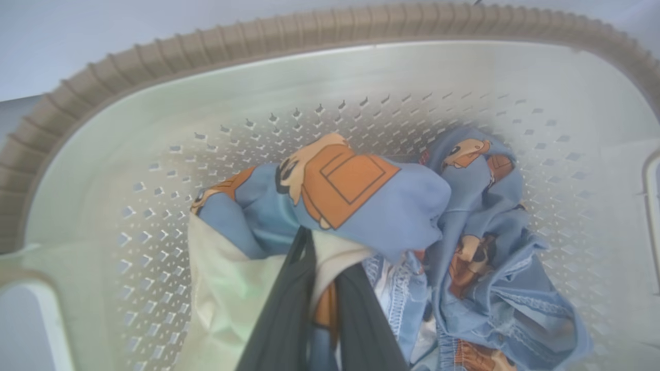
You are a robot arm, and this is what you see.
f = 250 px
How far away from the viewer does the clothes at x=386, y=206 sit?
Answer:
3.3 in
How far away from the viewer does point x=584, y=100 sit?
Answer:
5.2 in
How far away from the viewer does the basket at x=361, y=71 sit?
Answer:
4.1 in
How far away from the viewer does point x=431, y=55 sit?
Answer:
4.1 in
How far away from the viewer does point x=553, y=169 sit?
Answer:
6.7 in
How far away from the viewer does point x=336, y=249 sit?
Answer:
3.1 in
